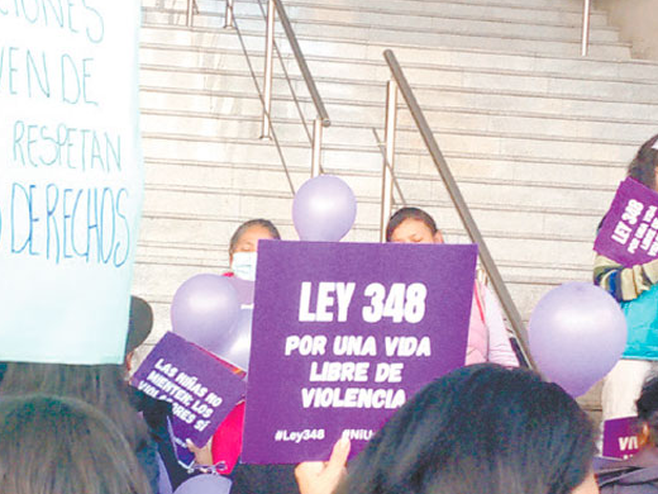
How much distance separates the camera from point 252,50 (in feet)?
33.3

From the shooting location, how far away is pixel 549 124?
9.46m

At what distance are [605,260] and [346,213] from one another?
3.61ft

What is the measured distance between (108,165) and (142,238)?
15.5 feet

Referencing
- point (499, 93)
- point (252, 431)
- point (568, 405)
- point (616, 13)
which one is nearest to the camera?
point (568, 405)

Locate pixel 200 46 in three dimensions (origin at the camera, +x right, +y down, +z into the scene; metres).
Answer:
(-0.84, -1.31, 9.85)

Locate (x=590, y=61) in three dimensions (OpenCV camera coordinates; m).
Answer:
(1.75, -1.25, 10.29)

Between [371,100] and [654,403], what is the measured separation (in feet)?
20.4

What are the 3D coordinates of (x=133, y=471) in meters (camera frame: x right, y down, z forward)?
(-0.29, 0.33, 2.19)

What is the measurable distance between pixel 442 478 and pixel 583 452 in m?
0.20

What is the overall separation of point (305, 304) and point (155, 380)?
1.27 metres

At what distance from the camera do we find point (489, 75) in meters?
9.95

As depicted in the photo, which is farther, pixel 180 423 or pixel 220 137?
pixel 220 137

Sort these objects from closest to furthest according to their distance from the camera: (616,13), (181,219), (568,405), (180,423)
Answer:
(568,405) → (180,423) → (181,219) → (616,13)

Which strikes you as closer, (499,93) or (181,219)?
(181,219)

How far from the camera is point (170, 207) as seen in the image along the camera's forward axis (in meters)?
8.10

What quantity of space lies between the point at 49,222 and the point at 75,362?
29 centimetres

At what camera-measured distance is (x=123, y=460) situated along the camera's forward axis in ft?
7.16

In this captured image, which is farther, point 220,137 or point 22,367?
point 220,137

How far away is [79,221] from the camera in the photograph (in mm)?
3111

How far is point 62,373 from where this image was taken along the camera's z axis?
11.0 ft

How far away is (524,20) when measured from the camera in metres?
11.9

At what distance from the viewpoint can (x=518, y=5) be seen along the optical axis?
40.2ft
